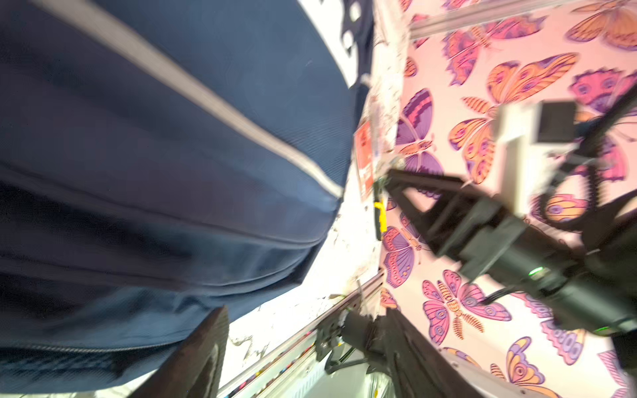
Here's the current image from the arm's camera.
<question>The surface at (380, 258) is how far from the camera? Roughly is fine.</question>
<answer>The depth is 77 cm.</answer>
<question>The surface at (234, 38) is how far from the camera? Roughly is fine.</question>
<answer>The depth is 12 cm.</answer>
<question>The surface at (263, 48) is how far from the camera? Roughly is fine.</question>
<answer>The depth is 14 cm.</answer>
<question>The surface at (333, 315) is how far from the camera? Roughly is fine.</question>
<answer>The depth is 46 cm.</answer>
